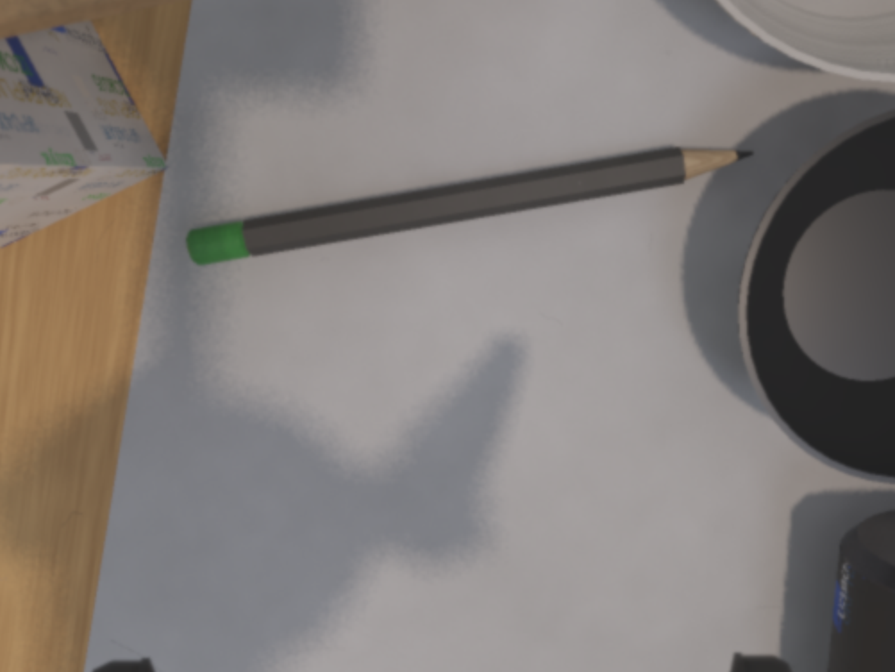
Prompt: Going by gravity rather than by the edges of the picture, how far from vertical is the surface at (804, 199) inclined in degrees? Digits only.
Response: 36

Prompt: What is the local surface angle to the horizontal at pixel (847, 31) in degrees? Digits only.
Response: 55

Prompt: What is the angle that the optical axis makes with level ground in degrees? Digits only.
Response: 80

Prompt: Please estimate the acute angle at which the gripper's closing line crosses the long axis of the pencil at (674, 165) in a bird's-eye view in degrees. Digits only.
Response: 9

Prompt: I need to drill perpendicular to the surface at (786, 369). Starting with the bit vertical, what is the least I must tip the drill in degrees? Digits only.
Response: 52

